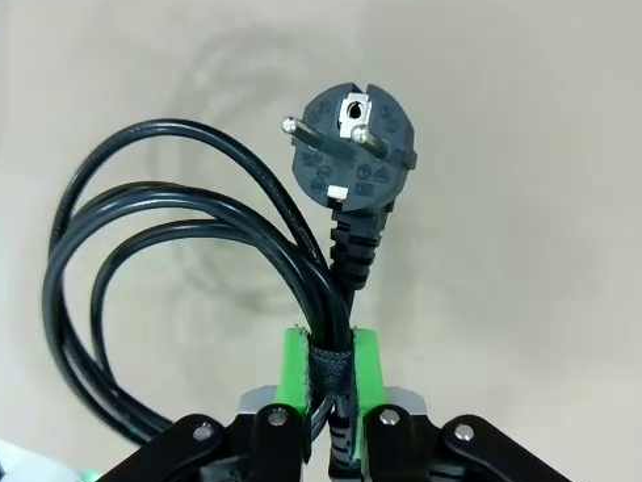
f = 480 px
I'm checking: the plug seen at 356,151 further than 8 cm from the camera?
Answer: yes
Which one is less deep in the scene, the spot at 454,191 or the spot at 276,193?
Answer: the spot at 276,193
In the actual world, the spot at 408,87 is how far from the plug seen at 356,151? [cm]
Answer: about 10.0 cm
From this vantage point, how far off is the spot at 633,170? [cm]
Answer: about 19.7 cm
From the camera's point of view, is the spot at 53,175 or the spot at 234,57 farther away?
Answer: the spot at 53,175
How far does the spot at 408,87 lie from the point of view of this shot? [cm]
Answer: about 20.2 cm
How far away from the viewer does the spot at 598,26 sit? [cm]
Answer: about 17.7 cm
